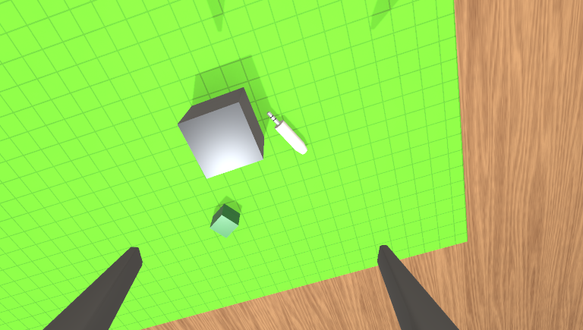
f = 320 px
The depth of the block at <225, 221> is 0.297 m.
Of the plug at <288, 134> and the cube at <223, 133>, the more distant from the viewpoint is the plug.
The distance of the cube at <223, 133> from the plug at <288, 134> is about 0.064 m.
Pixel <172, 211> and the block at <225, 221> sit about 0.057 m from each other.
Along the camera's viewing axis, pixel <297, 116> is 0.277 m out.
